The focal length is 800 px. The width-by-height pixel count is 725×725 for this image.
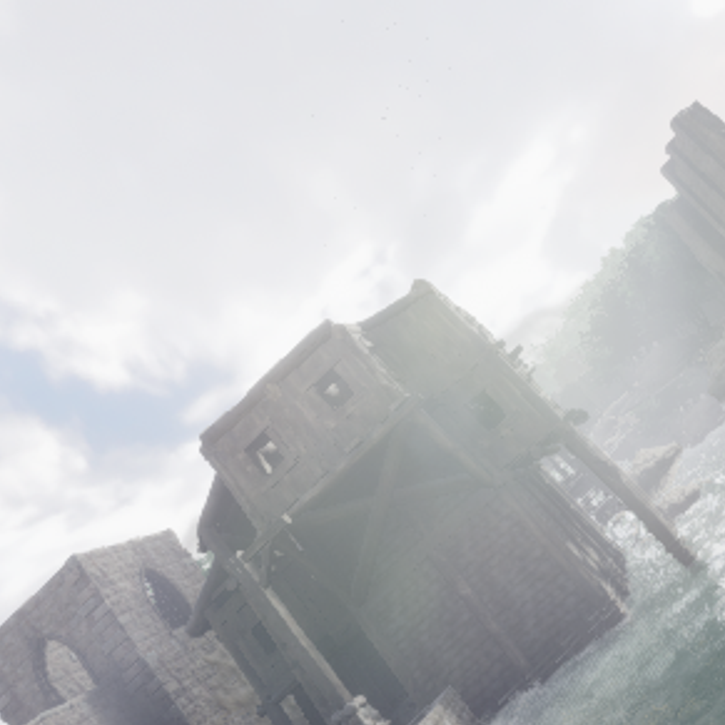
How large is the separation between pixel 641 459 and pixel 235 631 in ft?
60.1

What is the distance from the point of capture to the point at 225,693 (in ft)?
110

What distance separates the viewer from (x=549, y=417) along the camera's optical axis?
20.9 meters

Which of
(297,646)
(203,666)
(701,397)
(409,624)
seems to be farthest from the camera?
(701,397)

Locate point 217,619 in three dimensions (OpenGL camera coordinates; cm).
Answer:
(-402, -758, -2582)

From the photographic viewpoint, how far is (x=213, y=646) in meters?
35.1

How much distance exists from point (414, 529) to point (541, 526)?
133 inches

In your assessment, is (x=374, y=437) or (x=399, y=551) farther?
(x=399, y=551)

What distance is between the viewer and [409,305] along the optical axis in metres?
22.6

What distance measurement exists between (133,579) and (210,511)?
12.8 m

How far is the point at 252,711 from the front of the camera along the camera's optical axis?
3395cm

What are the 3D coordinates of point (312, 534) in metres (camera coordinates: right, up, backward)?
(-1.11, -4.54, -22.50)

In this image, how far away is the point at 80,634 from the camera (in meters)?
33.0

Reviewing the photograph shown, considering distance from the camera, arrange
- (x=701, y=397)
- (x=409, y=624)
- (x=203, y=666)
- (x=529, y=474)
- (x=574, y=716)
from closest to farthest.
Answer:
(x=574, y=716) → (x=409, y=624) → (x=529, y=474) → (x=203, y=666) → (x=701, y=397)

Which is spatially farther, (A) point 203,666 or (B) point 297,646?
(A) point 203,666

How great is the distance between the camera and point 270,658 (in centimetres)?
2524

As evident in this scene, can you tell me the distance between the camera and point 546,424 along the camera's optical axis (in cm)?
2098

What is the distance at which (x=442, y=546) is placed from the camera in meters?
21.3

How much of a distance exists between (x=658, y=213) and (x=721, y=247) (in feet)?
40.3

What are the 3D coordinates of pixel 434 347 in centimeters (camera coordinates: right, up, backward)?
(215, 47, -2214)

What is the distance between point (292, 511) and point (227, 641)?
7.41 meters

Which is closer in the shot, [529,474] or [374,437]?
[374,437]

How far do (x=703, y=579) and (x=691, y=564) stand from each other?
7.33 feet
